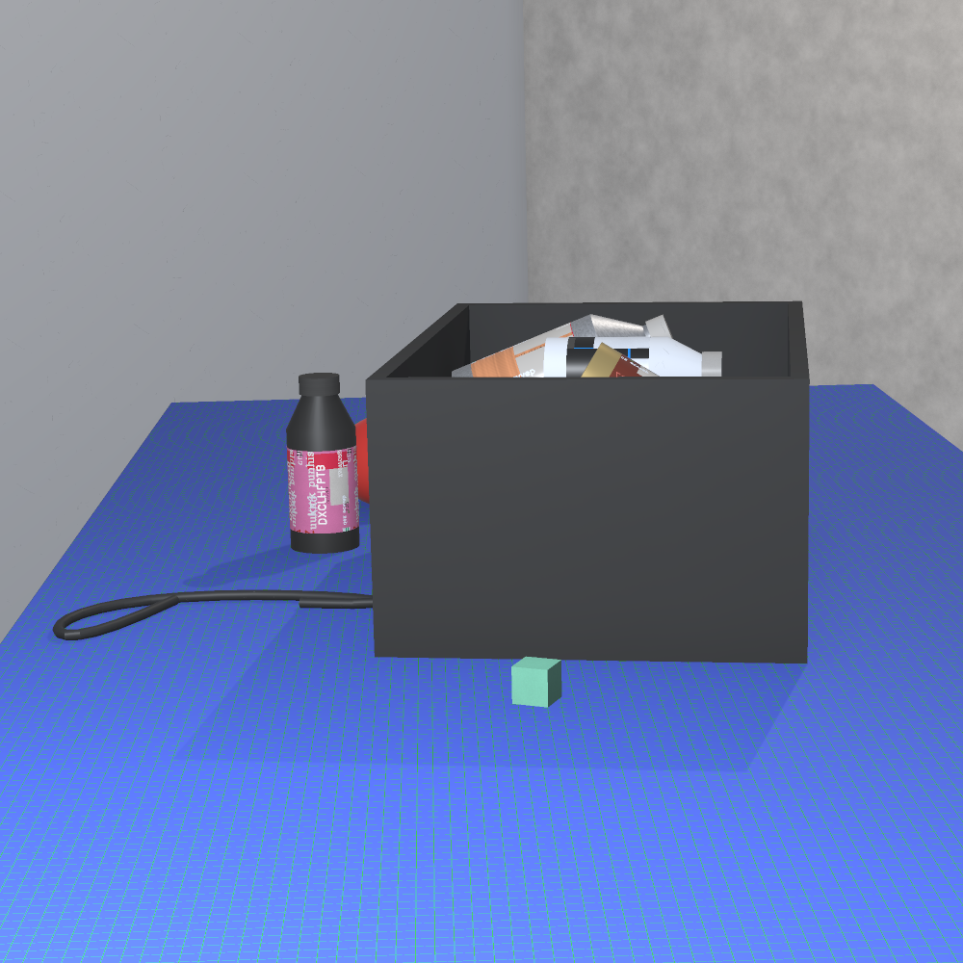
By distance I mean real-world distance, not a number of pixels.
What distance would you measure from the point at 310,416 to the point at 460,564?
1.033 ft

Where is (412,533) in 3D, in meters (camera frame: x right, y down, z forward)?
(-0.041, 0.031, 1.299)

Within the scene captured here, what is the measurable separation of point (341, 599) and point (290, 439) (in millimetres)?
195

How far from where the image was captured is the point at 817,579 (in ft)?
4.862

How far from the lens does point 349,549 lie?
1.598 metres

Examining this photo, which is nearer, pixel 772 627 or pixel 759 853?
pixel 759 853

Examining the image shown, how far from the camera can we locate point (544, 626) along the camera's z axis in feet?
4.265

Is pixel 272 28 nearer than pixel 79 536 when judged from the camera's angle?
No

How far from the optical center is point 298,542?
5.239ft

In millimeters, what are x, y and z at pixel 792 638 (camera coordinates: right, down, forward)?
(183, 93, 1281)

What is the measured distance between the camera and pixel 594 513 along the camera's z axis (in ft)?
4.206

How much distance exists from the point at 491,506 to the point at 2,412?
9.326ft

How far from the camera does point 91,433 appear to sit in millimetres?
4120

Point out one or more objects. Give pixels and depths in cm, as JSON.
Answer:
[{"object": "bottle", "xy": [322, 469], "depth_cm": 157.8}]

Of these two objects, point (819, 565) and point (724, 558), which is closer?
point (724, 558)

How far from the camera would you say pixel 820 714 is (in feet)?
3.895

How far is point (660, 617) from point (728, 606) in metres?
0.041

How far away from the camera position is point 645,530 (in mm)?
1280
